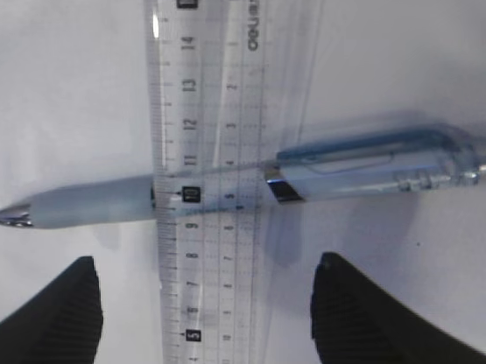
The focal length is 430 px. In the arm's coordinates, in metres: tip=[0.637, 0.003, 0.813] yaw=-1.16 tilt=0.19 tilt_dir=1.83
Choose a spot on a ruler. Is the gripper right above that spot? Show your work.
Ruler: at (207, 157)
Going straight down, the gripper lands at: (208, 248)
Gap right in the picture: about -0.001 m
Gap up in the picture: about 0.029 m
Picture right, in the arm's axes = (cos(yaw), sin(yaw)) = (cos(-1.16), sin(-1.16)) = (0.399, -0.917)
Picture up, in the arm's axes = (-sin(yaw), cos(yaw)) = (0.917, 0.399)
Move = gap right * picture right + gap up * picture up = -0.001 * (0.399, -0.917) + 0.029 * (0.917, 0.399) = (0.026, 0.012) m
New position = tip + move = (0.637, 0.003) + (0.026, 0.012) = (0.663, 0.015) m
Distance to move = sqrt(0.026^2 + 0.012^2) = 0.029 m
Lined up (within 0.02 m)? 0.029 >= 0.02, so no
